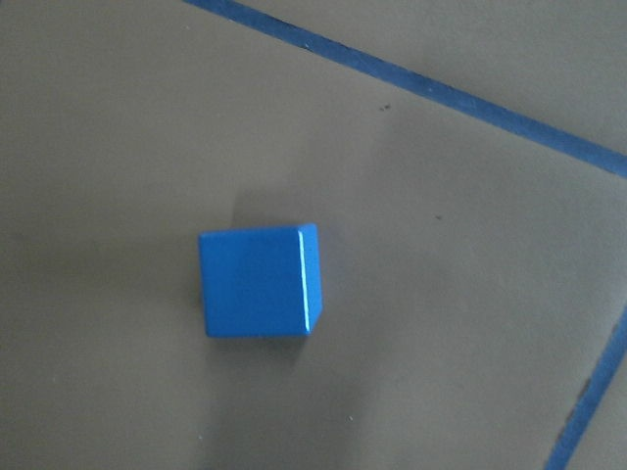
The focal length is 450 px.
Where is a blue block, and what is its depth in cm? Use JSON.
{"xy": [260, 273], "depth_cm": 20.7}
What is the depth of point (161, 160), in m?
0.263
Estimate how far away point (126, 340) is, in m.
0.272
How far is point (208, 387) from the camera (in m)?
0.267
